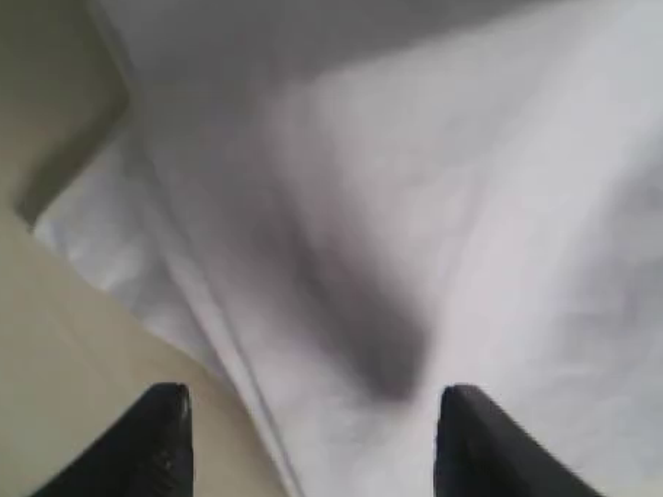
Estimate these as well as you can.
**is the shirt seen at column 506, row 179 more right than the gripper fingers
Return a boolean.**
true

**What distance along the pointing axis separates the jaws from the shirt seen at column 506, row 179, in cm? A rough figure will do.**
5 cm

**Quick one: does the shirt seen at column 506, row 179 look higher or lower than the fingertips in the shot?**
higher

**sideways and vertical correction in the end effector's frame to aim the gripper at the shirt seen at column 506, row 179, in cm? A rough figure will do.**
4 cm to the right and 3 cm up

